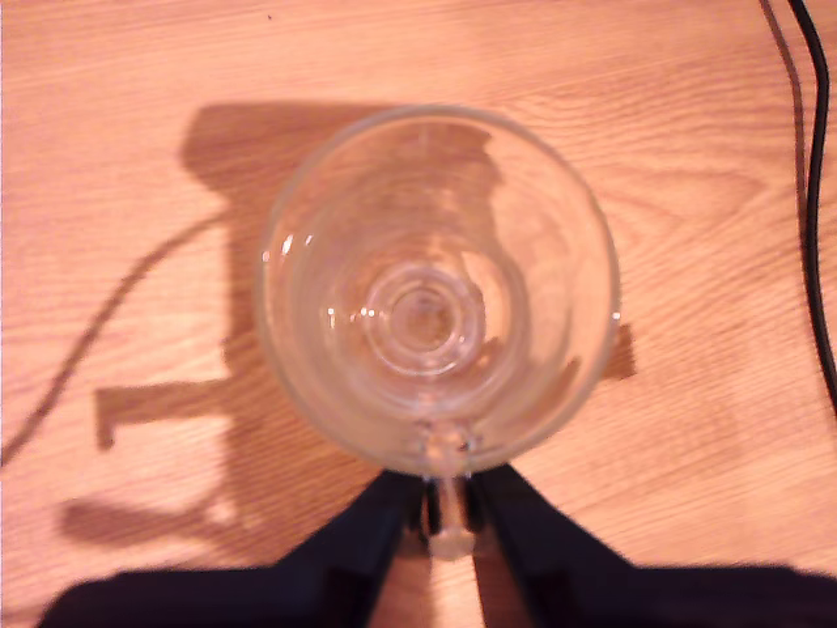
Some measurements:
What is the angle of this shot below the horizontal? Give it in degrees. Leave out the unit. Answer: 81
